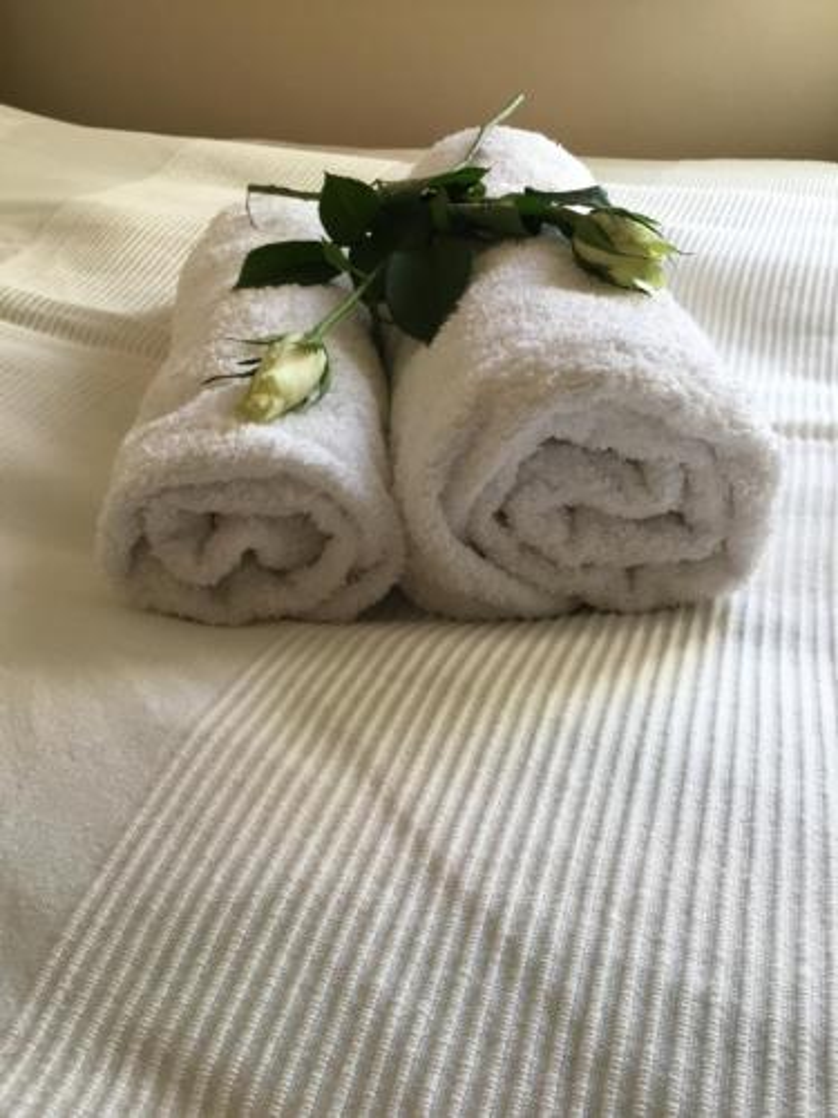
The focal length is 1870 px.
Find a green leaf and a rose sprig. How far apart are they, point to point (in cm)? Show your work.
Green leaf: pixel (436, 182), depth ≈ 104.0 cm
Rose sprig: pixel (423, 260), depth ≈ 98.8 cm
Gap across the image ≈ 5.2 cm
Depth gap = 104.0 − 98.8 = 5.2 cm
Total distance = √(gap across the image² + depth gap²) = √(5.2² + 5.2²) = 7.4 cm
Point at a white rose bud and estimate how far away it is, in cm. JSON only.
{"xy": [620, 249], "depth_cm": 93.7}
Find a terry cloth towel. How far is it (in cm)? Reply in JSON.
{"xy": [570, 432], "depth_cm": 85.8}
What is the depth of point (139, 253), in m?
1.29
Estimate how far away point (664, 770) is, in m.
0.76
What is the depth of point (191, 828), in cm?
75.5
